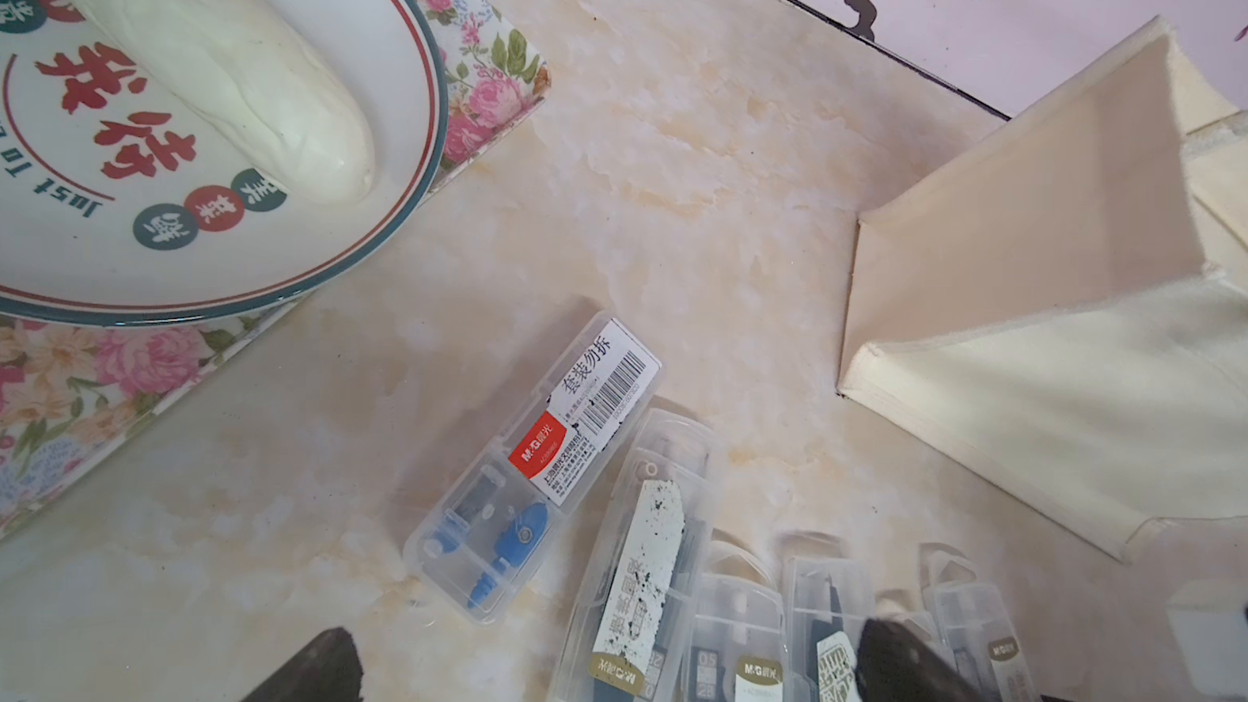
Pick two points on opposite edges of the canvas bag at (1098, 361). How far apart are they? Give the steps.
Real size ≈ 26.6 cm
Opposite edges: (1098, 60), (1098, 545)
Size in pixels = 545 − 60 = 485 px
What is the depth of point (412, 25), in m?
0.234
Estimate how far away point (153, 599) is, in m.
0.163
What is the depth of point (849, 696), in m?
0.218
